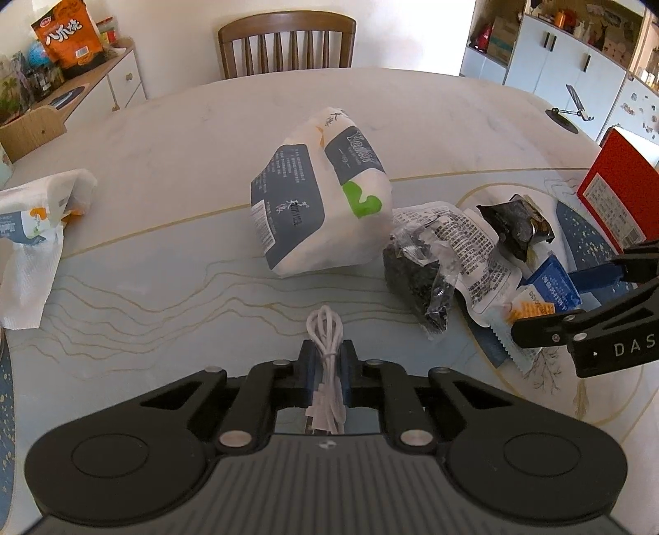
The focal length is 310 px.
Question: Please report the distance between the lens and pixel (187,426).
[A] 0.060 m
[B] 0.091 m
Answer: [A]

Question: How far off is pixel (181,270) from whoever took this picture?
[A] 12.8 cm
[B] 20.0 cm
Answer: [B]

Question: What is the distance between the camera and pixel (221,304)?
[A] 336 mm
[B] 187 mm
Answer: [B]

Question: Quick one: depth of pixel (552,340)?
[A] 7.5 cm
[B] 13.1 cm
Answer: [B]

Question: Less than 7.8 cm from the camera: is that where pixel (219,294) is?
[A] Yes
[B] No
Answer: [B]

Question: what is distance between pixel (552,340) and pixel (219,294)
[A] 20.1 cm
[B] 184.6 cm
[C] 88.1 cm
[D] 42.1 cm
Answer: [A]

